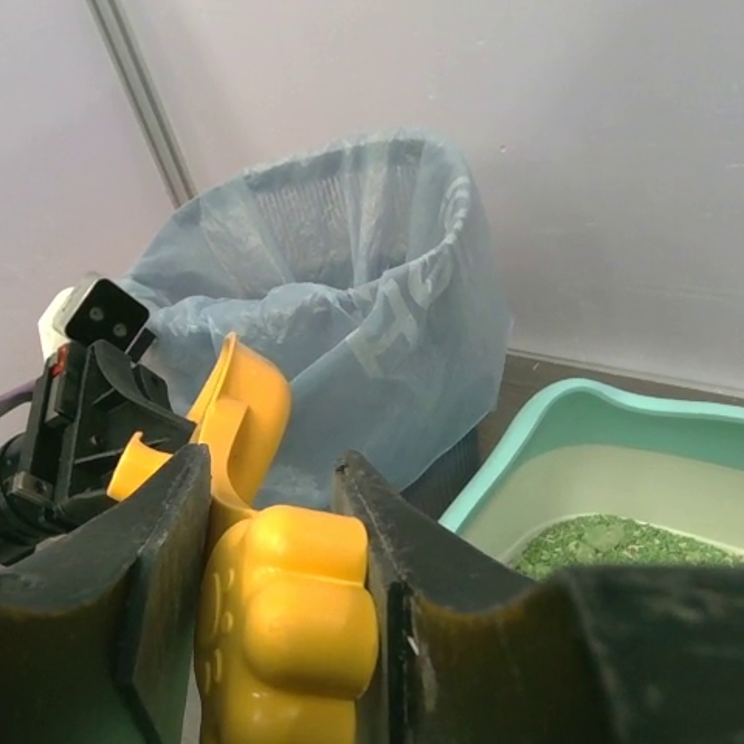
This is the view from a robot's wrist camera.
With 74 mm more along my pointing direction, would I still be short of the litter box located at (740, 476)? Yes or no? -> Yes.
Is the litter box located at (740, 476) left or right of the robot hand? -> right
